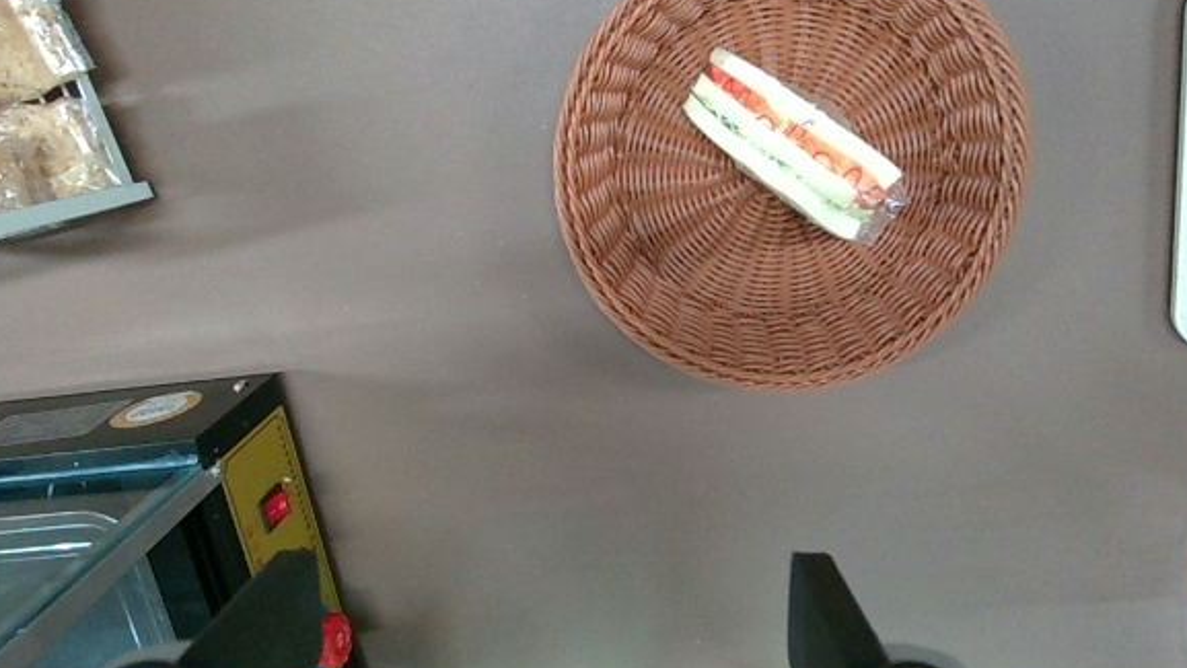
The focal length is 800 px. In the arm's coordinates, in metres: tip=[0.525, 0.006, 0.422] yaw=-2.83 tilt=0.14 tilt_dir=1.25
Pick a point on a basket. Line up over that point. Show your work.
Basket: pixel (636, 237)
Where the gripper would land: (647, 223)
Error right in the picture ≈ -0.008 m
Error up in the picture ≈ -0.010 m
Picture right, in the arm's axes = (cos(yaw), sin(yaw)) = (cos(-2.83), sin(-2.83)) = (-0.952, -0.307)
Picture up, in the arm's axes = (-sin(yaw), cos(yaw)) = (0.307, -0.952)
Move = error right × picture right + error up × picture up = -0.008 × (-0.952, -0.307) + (-0.010) × (0.307, -0.952) = (0.005, 0.012) m
Goal = tip + move = (0.525, 0.006) + (0.005, 0.012) = (0.530, 0.018) m
Length of the move = √(0.005² + 0.012²) = 0.013 m
Already lined up (within 0.02 m)? 0.013 < 0.02, so yes
